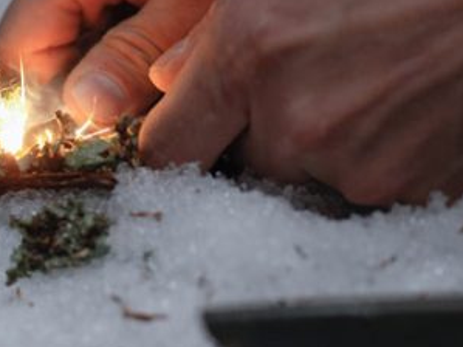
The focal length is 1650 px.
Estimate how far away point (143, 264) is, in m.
0.429
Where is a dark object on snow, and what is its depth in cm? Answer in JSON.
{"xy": [58, 239], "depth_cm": 43.6}
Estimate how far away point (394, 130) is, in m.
0.443
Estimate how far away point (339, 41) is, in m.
0.443
